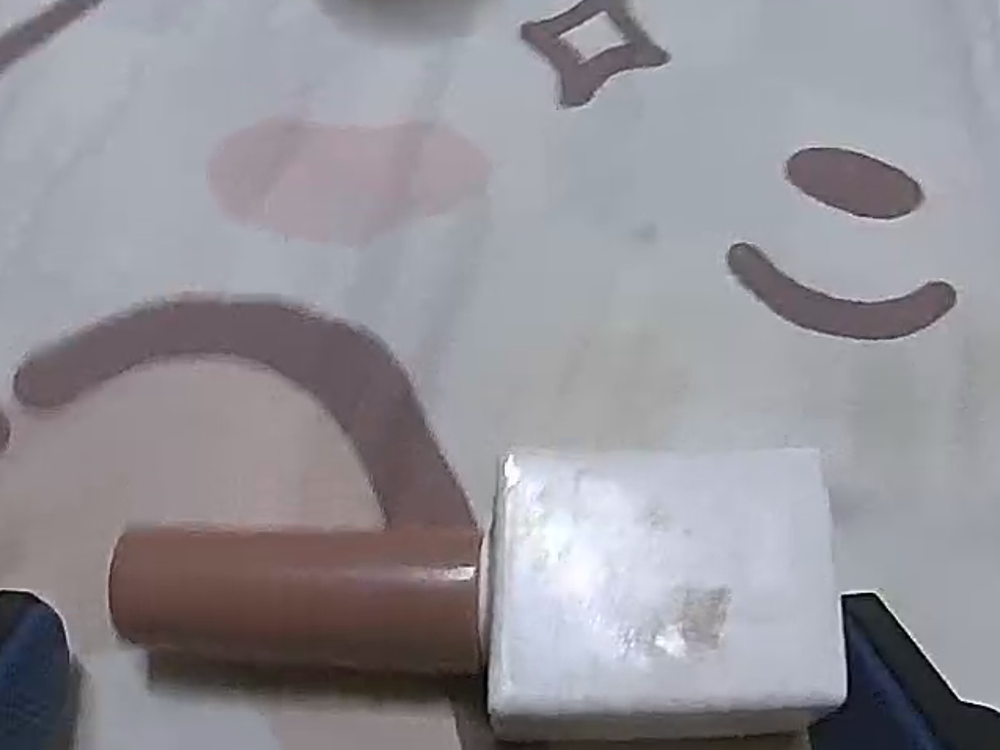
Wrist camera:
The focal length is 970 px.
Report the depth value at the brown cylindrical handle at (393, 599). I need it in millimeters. From the lens, the brown cylindrical handle at (393, 599) is about 105 millimeters away.
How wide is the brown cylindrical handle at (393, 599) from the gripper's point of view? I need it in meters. The width of the brown cylindrical handle at (393, 599) is 0.016 meters.
